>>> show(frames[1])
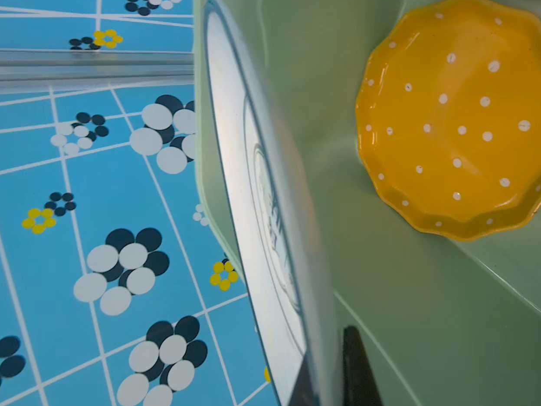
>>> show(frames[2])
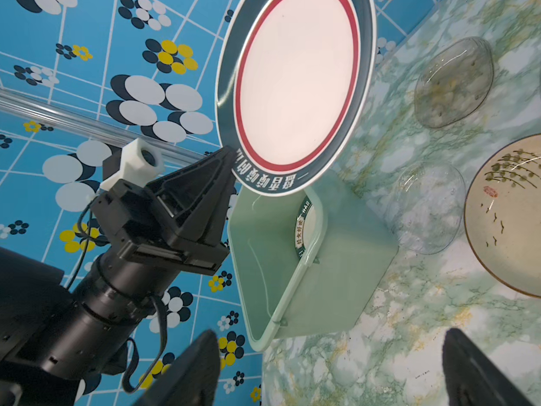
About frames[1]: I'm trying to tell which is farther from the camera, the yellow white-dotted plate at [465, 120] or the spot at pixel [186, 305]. spot at pixel [186, 305]
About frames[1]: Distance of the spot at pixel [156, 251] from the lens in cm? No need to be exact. 49
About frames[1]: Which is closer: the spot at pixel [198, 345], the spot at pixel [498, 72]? spot at pixel [498, 72]
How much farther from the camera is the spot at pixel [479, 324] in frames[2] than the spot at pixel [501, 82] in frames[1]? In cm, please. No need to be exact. 15
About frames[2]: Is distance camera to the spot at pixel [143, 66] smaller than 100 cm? yep
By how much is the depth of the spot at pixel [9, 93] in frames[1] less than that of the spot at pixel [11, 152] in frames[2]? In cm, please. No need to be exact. 37
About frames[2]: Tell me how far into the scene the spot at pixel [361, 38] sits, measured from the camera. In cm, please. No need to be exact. 17
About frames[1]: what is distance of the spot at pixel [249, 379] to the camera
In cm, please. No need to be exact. 51
